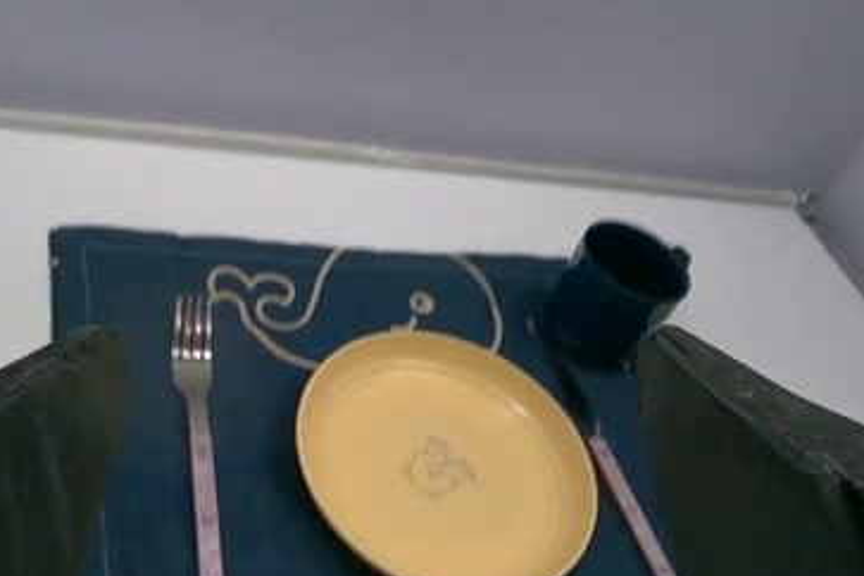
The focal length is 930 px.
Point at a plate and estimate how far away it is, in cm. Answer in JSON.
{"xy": [448, 470], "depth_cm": 59.3}
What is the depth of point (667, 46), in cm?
86.8
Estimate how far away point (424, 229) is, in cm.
78.3
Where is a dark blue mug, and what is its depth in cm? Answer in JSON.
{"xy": [624, 284], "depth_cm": 73.4}
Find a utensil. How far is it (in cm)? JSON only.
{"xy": [570, 386], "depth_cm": 69.4}
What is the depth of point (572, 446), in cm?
62.1
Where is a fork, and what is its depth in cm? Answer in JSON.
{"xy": [196, 310], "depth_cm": 62.5}
